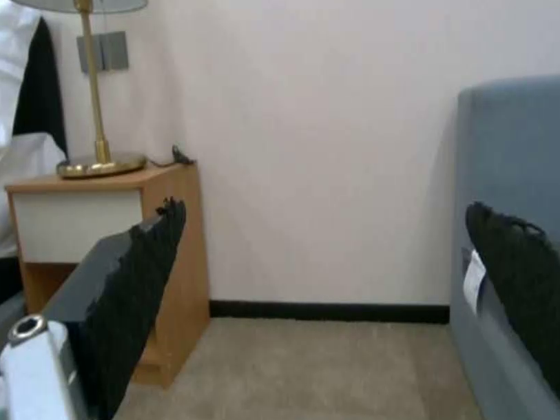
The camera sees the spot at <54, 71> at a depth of 120 cm.
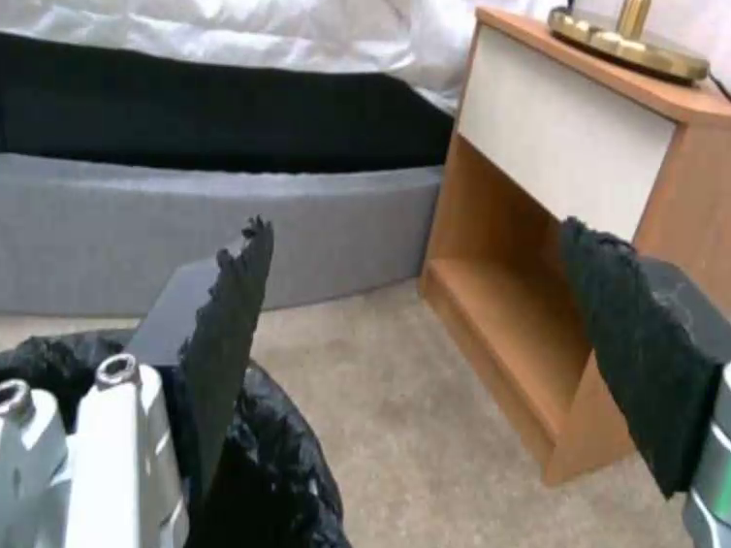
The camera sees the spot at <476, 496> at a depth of 67 cm.
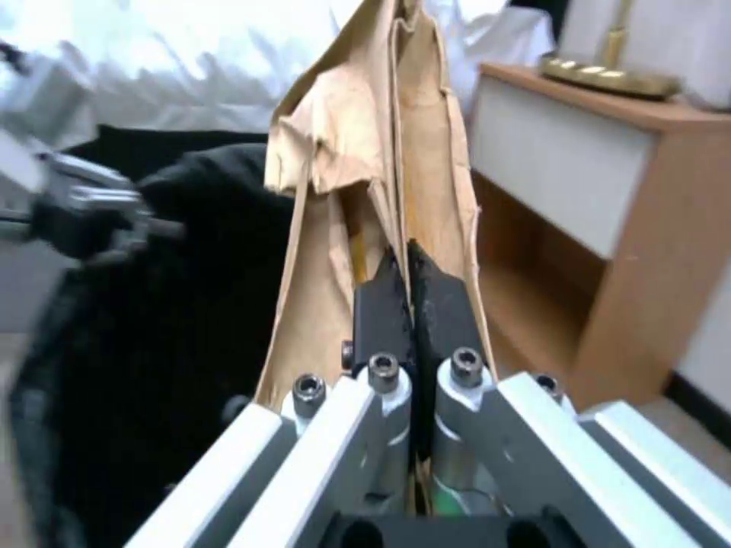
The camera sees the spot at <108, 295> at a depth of 27 cm.
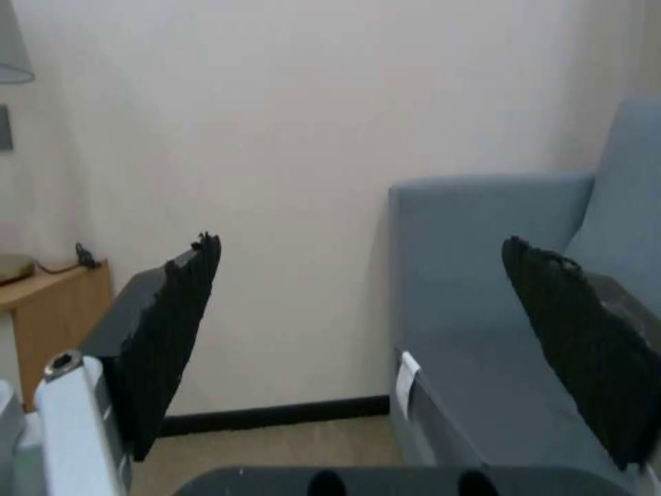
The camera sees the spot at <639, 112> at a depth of 78 cm.
